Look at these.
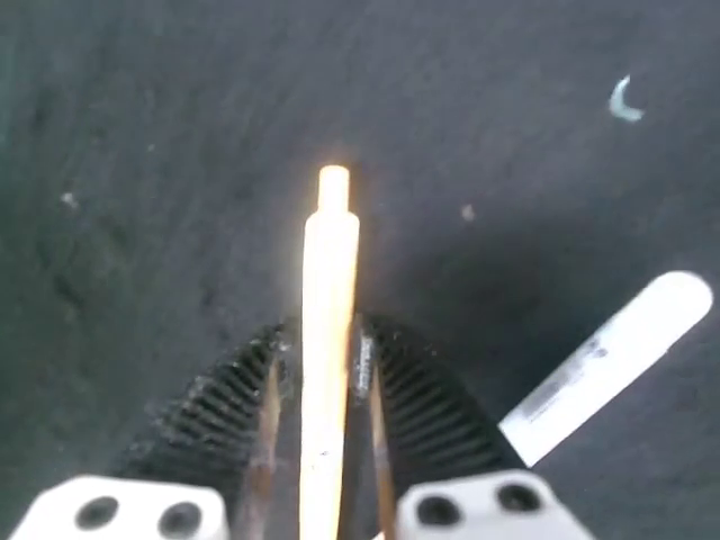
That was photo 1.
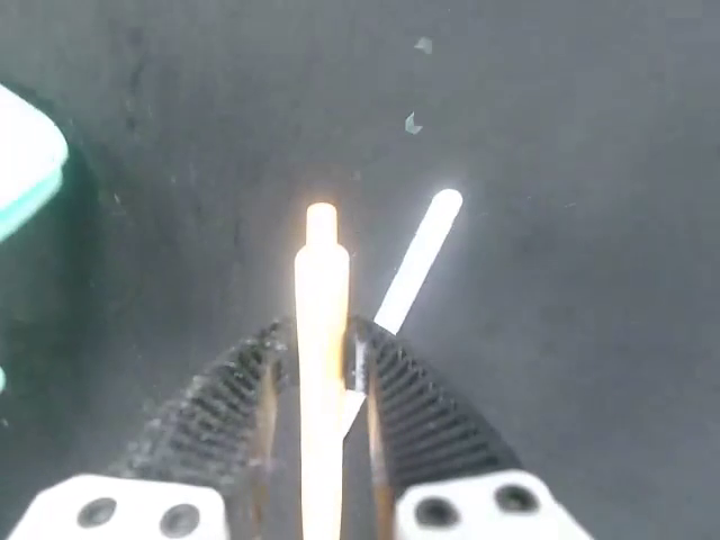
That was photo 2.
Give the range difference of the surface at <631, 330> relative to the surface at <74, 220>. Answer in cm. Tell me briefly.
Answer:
by 4.0 cm
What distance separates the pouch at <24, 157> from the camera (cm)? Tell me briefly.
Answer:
Roughly 21.3 cm.
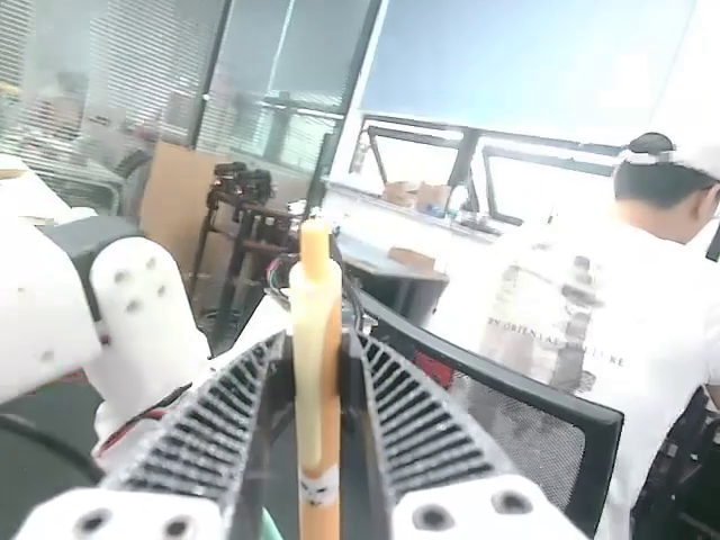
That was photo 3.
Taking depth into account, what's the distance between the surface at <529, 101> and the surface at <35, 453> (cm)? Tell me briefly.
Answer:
Roughly 196.4 cm in a straight line.
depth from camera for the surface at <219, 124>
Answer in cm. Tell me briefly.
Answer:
It's about 238.2 cm away.
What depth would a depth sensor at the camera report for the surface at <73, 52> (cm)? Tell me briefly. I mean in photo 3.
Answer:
The depth is 197.5 cm.
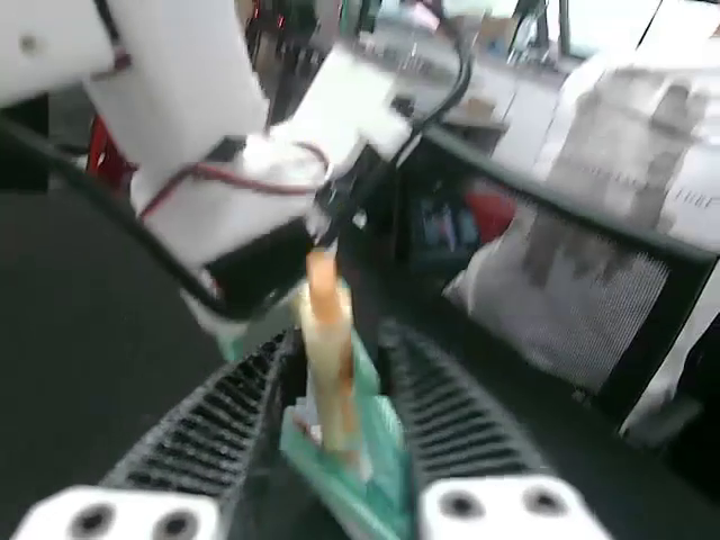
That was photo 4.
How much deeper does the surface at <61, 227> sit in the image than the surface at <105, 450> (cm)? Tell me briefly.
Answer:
21.0 cm, approximately.
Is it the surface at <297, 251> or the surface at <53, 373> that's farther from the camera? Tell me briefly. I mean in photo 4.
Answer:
Farther: the surface at <53, 373>
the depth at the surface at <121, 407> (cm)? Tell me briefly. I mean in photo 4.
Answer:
Around 35.1 cm.
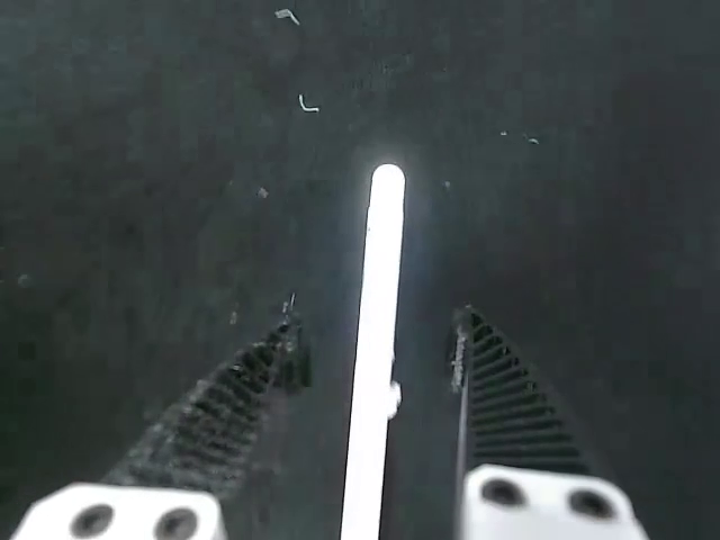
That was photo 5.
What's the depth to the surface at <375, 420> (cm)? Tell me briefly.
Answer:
About 18.0 cm from the camera.
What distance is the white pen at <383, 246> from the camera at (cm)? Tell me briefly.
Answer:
The depth is 18.3 cm.
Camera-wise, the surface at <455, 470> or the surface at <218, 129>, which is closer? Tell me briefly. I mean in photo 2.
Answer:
That would be the surface at <455, 470>.
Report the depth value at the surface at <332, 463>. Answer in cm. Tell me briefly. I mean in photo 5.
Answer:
Around 18.0 cm.
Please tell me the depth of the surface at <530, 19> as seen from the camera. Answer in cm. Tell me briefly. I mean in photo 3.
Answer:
It's about 200.8 cm away.
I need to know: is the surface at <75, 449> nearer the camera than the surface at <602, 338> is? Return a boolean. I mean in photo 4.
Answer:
true
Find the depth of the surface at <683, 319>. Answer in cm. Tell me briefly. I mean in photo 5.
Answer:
It's 19.1 cm away.
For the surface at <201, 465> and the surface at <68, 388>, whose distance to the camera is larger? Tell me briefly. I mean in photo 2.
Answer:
Farther: the surface at <68, 388>
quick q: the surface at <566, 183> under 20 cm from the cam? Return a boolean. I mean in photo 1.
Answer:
true
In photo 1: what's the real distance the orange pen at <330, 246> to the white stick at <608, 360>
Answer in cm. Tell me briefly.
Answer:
Best guess: 7.0 cm.
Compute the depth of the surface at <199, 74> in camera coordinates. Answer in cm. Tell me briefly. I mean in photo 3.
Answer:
The depth is 226.2 cm.
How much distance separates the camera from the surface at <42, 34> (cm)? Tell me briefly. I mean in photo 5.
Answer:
Maybe 17.8 cm.
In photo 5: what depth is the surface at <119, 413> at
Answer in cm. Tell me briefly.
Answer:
Looks like 17.4 cm.
